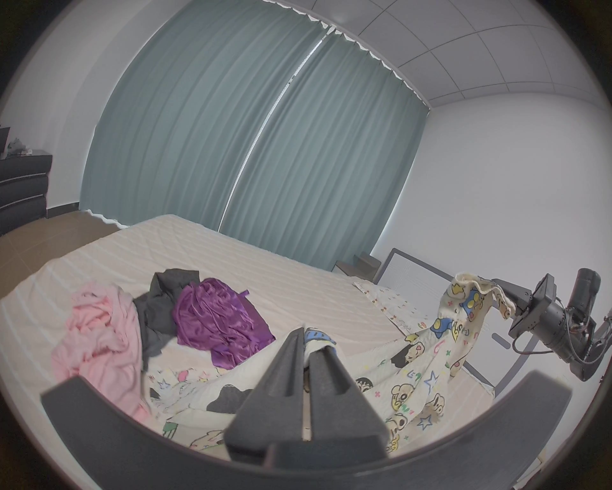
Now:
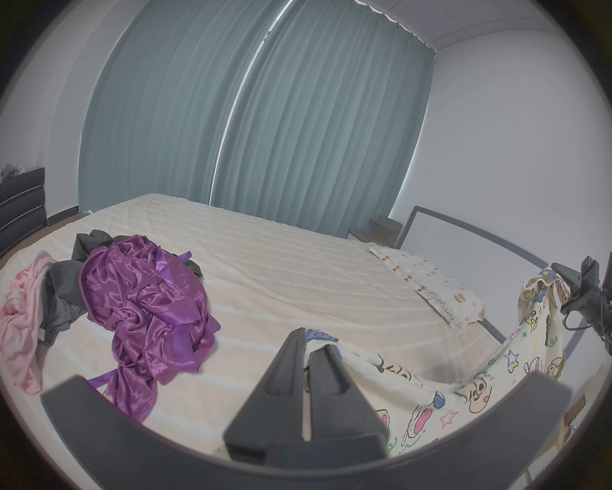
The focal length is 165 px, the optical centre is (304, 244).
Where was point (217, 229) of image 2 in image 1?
[241, 262]
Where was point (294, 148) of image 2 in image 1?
[299, 191]
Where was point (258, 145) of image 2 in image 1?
[269, 184]
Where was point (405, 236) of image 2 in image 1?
[383, 273]
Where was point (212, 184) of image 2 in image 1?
[224, 213]
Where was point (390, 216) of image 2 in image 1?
[371, 254]
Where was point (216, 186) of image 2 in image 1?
[227, 214]
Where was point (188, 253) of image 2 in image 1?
[245, 291]
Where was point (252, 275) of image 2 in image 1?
[281, 305]
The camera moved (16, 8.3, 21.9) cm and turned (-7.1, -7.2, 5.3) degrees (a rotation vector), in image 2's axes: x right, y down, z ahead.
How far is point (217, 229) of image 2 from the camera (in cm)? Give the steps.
In image 1: (241, 262)
Lens distortion: too large to triangulate
Depth by eye ≈ 68.4 cm
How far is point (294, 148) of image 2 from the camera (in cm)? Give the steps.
In image 1: (299, 191)
Lens distortion: too large to triangulate
Depth by eye ≈ 115.2 cm
